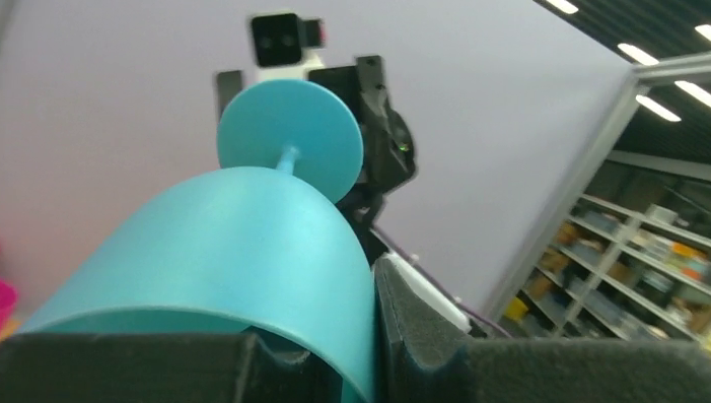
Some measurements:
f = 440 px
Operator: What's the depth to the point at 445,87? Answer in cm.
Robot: Approx. 77.7 cm
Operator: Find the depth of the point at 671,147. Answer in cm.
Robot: Approx. 461.4 cm
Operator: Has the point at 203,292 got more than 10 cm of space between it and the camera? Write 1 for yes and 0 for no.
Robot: 0
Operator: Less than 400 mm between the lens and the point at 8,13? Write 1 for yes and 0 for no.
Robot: 0
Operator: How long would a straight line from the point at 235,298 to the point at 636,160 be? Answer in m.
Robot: Approx. 6.060 m
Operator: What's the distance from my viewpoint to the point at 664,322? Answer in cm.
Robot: Approx. 377.5 cm
